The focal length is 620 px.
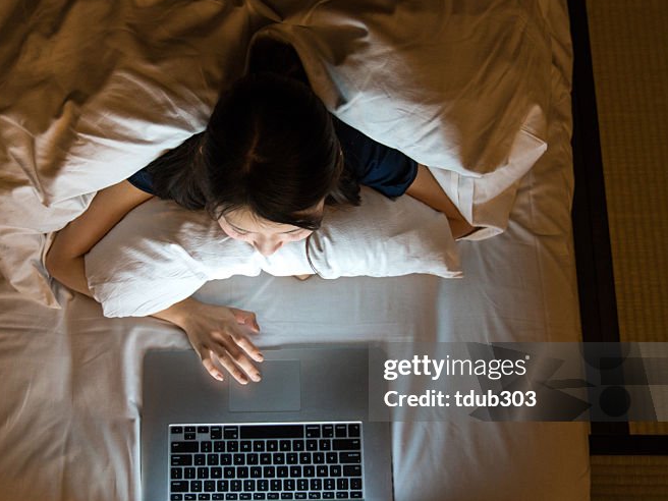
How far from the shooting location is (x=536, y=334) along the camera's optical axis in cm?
114

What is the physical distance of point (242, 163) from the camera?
0.71 m

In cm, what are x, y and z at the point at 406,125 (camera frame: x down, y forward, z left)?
(-17, 85, -9)

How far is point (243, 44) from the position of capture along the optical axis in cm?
85

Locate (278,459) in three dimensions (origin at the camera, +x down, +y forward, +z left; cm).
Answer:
(35, 103, 9)

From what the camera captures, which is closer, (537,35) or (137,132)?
(137,132)

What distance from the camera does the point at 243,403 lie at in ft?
3.51

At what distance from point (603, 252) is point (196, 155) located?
881mm

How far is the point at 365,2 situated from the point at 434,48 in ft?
0.36

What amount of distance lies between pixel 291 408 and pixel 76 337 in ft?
1.34

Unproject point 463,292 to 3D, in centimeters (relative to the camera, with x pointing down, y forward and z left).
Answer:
(8, 114, -23)

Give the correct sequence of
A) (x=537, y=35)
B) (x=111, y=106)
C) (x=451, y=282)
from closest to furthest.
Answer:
(x=111, y=106), (x=537, y=35), (x=451, y=282)

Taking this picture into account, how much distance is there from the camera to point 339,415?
3.50 ft

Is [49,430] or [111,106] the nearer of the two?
[111,106]

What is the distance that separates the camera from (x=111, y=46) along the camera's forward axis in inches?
32.7

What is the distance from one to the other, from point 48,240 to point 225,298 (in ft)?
1.08

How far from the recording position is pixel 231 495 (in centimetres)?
101

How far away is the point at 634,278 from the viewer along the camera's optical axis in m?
1.30

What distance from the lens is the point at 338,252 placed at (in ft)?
3.32

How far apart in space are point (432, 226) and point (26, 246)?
684 mm

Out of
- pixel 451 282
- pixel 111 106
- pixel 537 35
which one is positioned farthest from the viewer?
pixel 451 282

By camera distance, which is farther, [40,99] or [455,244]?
[455,244]

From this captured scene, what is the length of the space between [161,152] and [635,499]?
1.06 m
